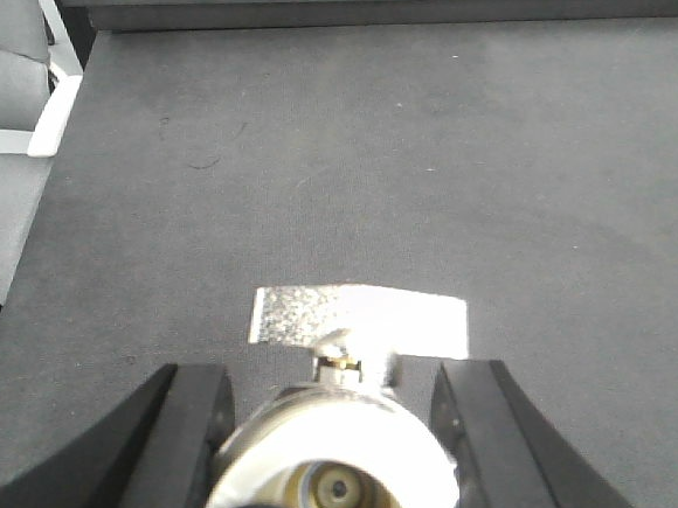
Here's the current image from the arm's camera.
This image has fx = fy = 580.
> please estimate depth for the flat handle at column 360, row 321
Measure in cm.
12.7
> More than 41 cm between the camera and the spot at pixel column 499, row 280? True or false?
true
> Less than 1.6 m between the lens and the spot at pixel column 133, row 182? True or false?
true
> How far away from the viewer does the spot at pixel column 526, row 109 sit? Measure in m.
0.737
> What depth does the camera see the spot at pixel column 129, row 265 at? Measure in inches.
23.1
